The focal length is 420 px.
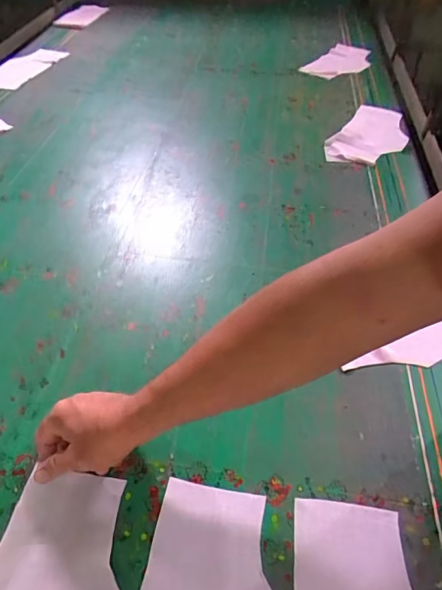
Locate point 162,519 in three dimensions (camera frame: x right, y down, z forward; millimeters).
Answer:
(-63, 243, 458)

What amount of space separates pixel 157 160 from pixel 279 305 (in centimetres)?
68.3

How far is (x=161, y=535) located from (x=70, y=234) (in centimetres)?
55.1

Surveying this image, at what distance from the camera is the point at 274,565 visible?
17.03 inches

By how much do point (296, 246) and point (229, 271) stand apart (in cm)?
14.2

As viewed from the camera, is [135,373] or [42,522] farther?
[135,373]

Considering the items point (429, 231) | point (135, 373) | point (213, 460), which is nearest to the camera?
point (429, 231)

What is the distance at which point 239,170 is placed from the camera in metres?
0.944

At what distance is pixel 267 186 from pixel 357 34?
1.034 meters

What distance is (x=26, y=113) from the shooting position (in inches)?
43.82

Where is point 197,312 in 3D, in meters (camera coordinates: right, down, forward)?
(-0.037, 0.027, 0.672)

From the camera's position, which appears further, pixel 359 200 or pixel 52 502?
pixel 359 200

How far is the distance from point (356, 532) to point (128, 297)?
0.457 m

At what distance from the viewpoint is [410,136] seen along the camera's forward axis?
1.090 m

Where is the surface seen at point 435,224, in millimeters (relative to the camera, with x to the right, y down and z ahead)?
(162, -53, 318)

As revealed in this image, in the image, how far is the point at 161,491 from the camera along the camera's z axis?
18.86 inches

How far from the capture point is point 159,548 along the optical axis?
0.438 m

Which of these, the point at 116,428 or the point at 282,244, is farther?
the point at 282,244

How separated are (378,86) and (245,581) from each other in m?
1.314

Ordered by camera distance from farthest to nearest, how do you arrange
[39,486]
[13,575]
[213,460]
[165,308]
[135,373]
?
[165,308]
[135,373]
[213,460]
[39,486]
[13,575]

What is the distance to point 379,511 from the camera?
0.468m

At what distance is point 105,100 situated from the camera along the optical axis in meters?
1.184

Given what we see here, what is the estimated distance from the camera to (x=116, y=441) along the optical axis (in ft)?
1.411
